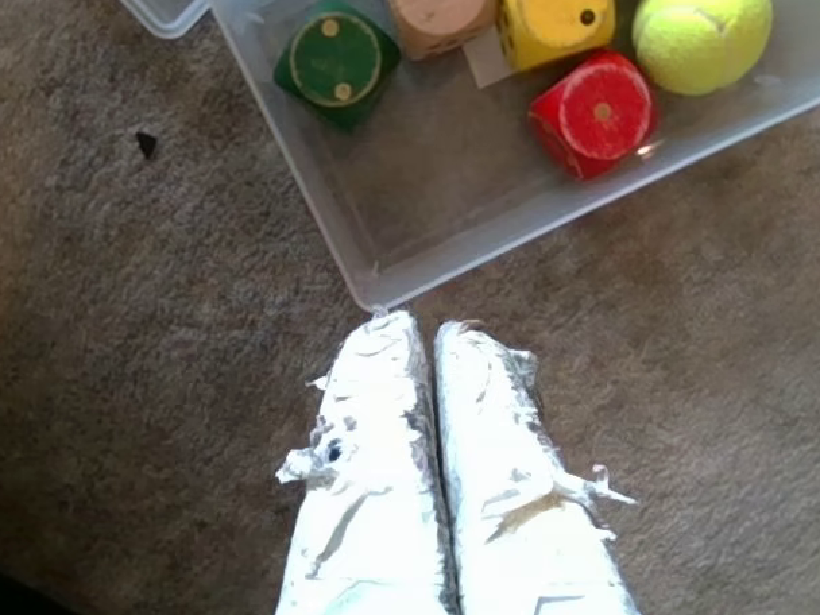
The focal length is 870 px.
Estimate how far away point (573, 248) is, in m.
0.50
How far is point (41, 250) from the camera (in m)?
0.50
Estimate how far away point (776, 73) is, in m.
0.42
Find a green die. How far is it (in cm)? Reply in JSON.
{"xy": [336, 58], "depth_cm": 42.7}
